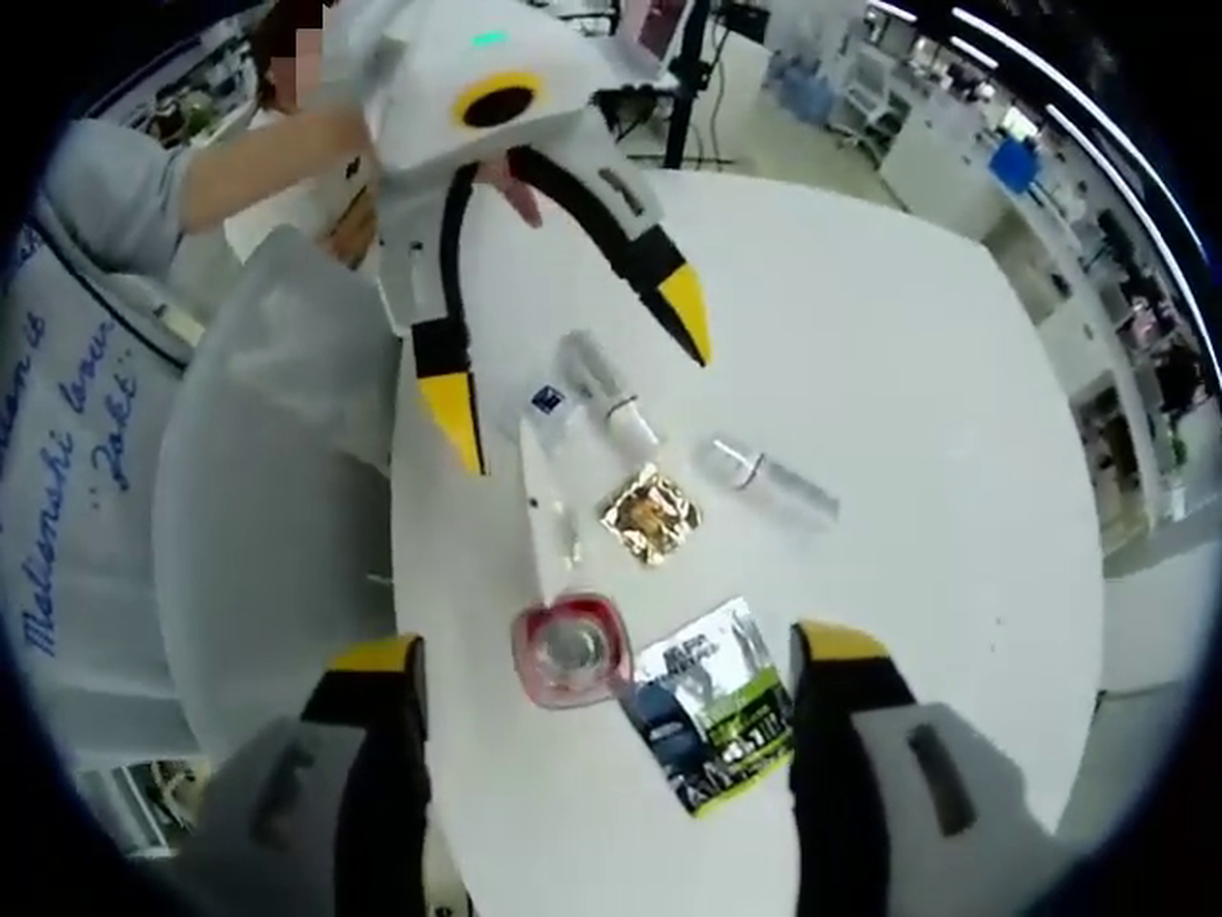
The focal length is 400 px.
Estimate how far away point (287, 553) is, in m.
0.224
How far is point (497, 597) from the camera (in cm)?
27.5
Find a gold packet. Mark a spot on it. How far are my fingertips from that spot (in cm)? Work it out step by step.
Where the fingertips would meet: pixel (640, 620), depth ~ 12.8 cm
Gold packet: pixel (652, 514), depth ~ 29.9 cm
Forward = object depth - fingertip depth = 29.9 - 12.8 = 17.1 cm
Right of the fingertips ~ 2.2 cm
Down from the fingertips ~ -1.2 cm
Total distance = sqrt(forward**2 + right**2 + down**2) = sqrt(17.1**2 + 2.2**2 + (-1.2)**2) = 17.3 cm
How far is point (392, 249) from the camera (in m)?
0.121
